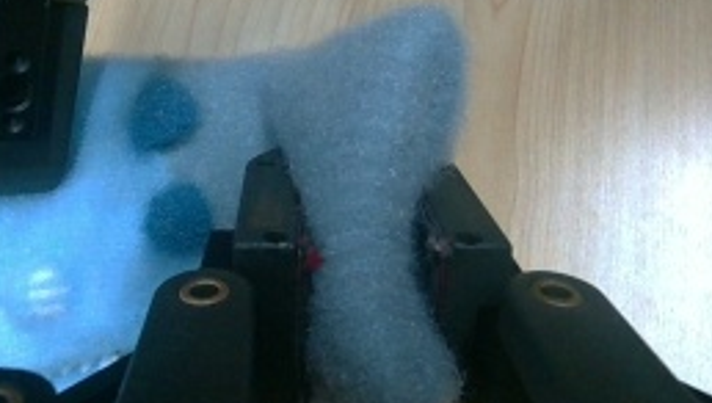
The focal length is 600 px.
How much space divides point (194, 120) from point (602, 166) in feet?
0.504

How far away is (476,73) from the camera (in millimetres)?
227

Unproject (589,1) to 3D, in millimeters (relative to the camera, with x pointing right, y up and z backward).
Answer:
(85, 74, -229)

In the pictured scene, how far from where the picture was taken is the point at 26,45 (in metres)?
0.089

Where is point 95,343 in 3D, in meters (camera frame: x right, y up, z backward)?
(-0.051, -0.028, -0.113)

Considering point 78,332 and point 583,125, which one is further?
point 583,125

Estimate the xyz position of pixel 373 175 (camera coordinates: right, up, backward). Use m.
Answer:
(0.002, 0.004, -0.085)

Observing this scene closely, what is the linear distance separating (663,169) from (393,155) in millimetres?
152

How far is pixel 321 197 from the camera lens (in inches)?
3.43

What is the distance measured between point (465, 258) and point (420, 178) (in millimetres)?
18

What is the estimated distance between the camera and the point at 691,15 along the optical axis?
22.1cm

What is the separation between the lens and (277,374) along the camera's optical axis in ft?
0.242

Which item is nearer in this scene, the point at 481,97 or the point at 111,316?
the point at 111,316

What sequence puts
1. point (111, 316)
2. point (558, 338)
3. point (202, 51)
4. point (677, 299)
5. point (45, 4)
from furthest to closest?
point (202, 51) → point (677, 299) → point (111, 316) → point (45, 4) → point (558, 338)

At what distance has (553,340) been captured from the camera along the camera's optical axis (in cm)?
6.5

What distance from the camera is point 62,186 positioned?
0.368 feet

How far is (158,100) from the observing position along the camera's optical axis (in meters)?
0.100

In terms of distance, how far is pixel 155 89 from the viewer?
0.100 m

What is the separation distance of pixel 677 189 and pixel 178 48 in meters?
0.196

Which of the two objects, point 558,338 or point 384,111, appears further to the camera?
point 384,111

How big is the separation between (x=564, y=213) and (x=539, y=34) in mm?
69

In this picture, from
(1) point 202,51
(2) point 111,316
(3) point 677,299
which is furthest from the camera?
(1) point 202,51
